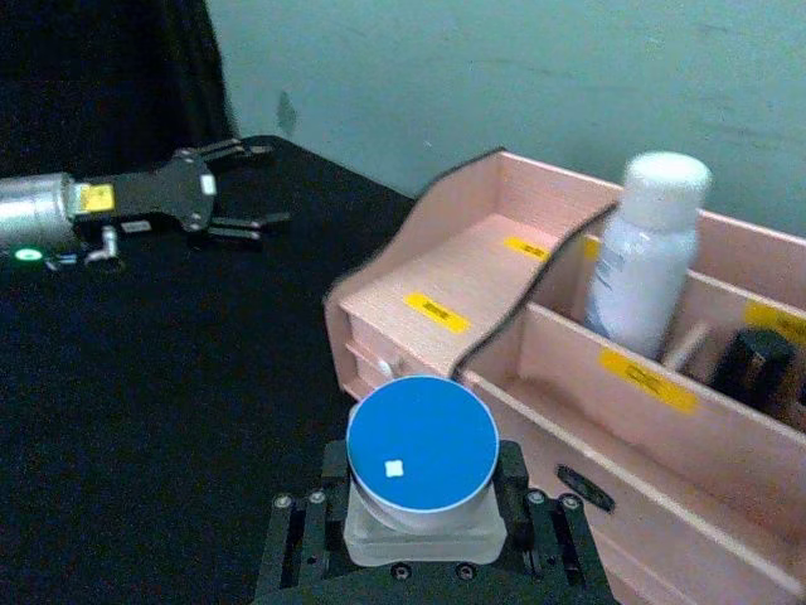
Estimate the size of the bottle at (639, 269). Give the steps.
Physical size: about 9.9 cm
Edges: (614, 341), (680, 155)
Apparent size = sqrt((680 - 614)^2 + (341 - 155)^2) = 197 px
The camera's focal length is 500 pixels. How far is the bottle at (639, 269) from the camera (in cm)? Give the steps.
Distance = focal length * physical size / apparent size = 500 * 9.9 / 197 = 25.1 cm
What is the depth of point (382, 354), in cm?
33.5
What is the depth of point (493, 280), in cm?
34.8
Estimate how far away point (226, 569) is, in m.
0.282
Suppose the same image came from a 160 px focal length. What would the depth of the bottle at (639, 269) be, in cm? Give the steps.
Distance = focal length * physical size / apparent size = 160 * 9.9 / 197 = 8.0 cm
